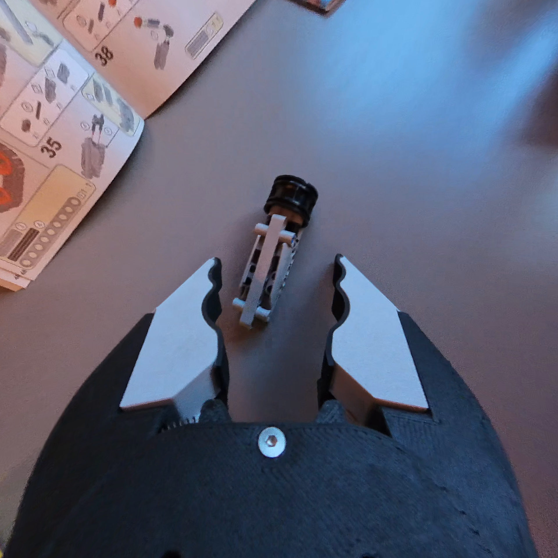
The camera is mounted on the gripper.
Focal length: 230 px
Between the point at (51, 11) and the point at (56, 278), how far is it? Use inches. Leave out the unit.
7.2
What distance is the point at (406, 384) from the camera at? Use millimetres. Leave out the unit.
65
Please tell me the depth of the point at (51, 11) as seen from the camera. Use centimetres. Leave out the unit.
15.4
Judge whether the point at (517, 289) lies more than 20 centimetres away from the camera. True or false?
false
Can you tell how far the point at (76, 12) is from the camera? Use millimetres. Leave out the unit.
159
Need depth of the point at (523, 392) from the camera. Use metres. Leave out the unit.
0.121
